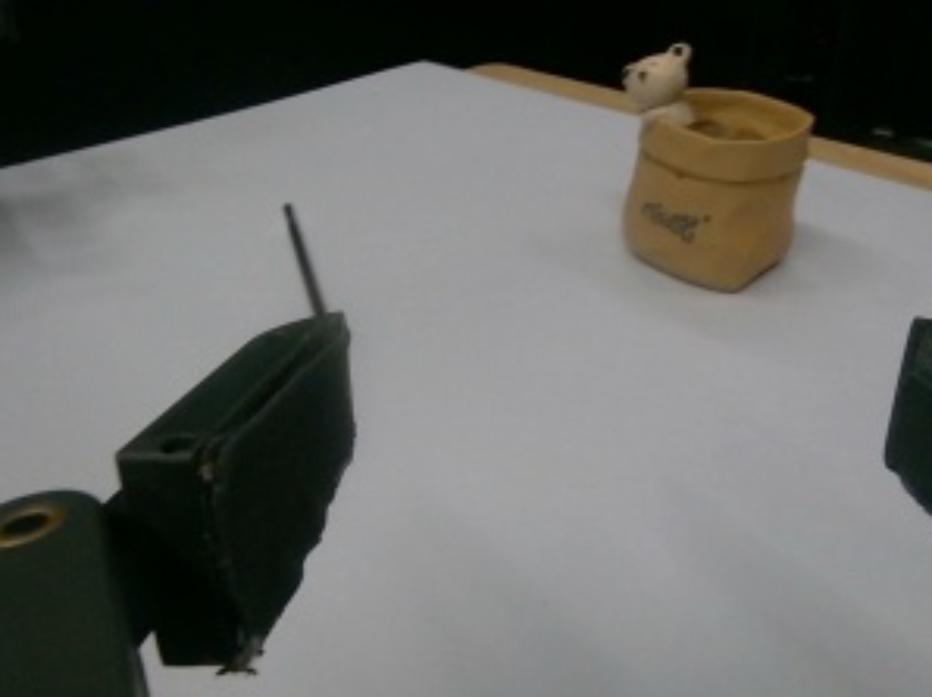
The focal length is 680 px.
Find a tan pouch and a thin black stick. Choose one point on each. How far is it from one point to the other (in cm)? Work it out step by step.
Tan pouch: pixel (708, 214), depth ~ 31.1 cm
Thin black stick: pixel (292, 226), depth ~ 39.9 cm
Offset in the image plane ~ 22.4 cm
Depth offset = 39.9 - 31.1 = 8.8 cm
Total distance = sqrt(offset in the image plane**2 + depth offset**2) = sqrt(22.4**2 + 8.8**2) = 24.1 cm
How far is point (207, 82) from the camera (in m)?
1.10
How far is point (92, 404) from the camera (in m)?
0.28
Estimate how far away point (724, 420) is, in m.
0.26
